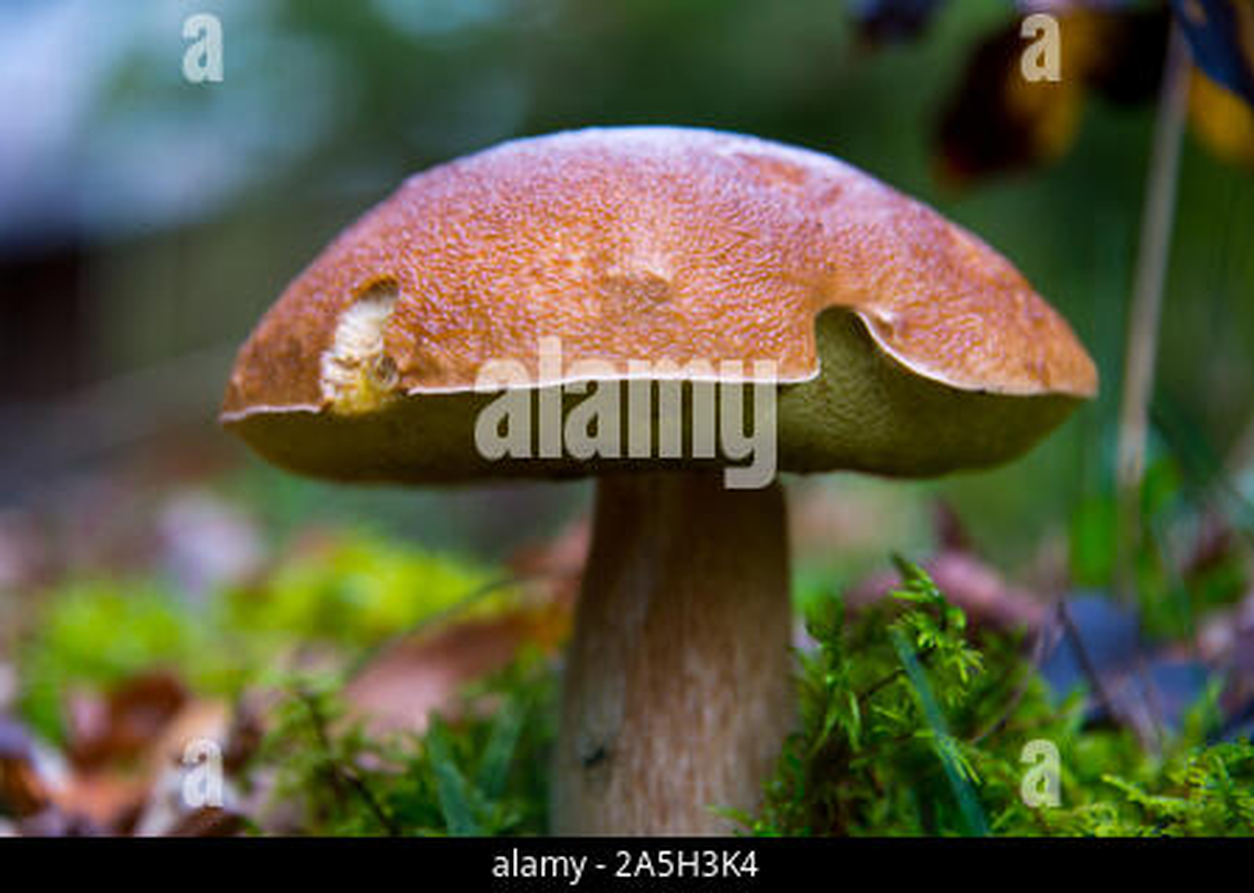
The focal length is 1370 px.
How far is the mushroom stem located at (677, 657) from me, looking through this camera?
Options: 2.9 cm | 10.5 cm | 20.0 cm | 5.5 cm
20.0 cm
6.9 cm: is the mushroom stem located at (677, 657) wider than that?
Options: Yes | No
No
